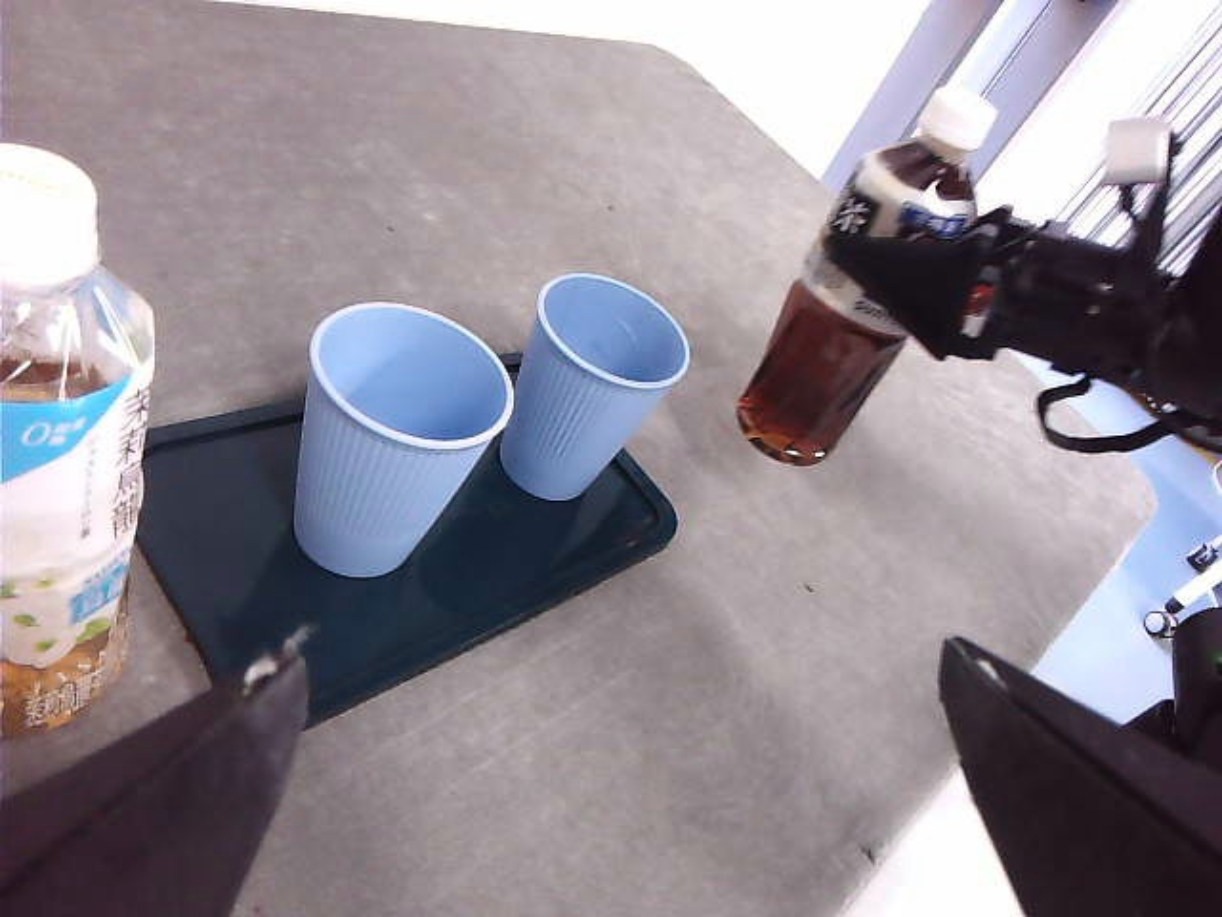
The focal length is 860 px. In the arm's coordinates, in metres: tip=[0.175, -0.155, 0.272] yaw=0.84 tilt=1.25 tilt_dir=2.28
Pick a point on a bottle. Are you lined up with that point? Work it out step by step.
Bottle: pixel (73, 325)
Going straight down, the gripper lands: below the image
Offset right in the image ≈ -0.122 m
Offset up in the image ≈ 0.107 m
Image right, in the arm's axes = (cos(yaw), sin(yaw)) = (cos(0.84), sin(0.84)) = (0.667, 0.745)
Image up, in the arm's axes = (-sin(yaw), cos(yaw)) = (-0.745, 0.667)
Move = offset right × image right + offset up × image up = -0.122 × (0.667, 0.745) + 0.107 × (-0.745, 0.667) = (-0.161, -0.020) m
Target = tip + move = (0.175, -0.155) + (-0.161, -0.020) = (0.014, -0.175) m
Length of the move = √((-0.161)² + (-0.020)²) = 0.162 m
Lined up (within 0.02 m)? 0.162 ≥ 0.02, so no
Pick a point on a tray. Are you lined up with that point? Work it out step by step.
Tray: pixel (503, 554)
Going straight down, the gripper lands: below the image
Offset right in the image ≈ 0.024 m
Offset up in the image ≈ 0.241 m
Image right, in the arm's axes = (cos(yaw), sin(yaw)) = (cos(0.84), sin(0.84)) = (0.667, 0.745)
Image up, in the arm's axes = (-sin(yaw), cos(yaw)) = (-0.745, 0.667)
Move = offset right × image right + offset up × image up = 0.024 × (0.667, 0.745) + 0.241 × (-0.745, 0.667) = (-0.164, 0.179) m
Target = tip + move = (0.175, -0.155) + (-0.164, 0.179) = (0.011, 0.024) m
Length of the move = √((-0.164)² + 0.179²) = 0.243 m
Lined up (within 0.02 m)? 0.243 ≥ 0.02, so no
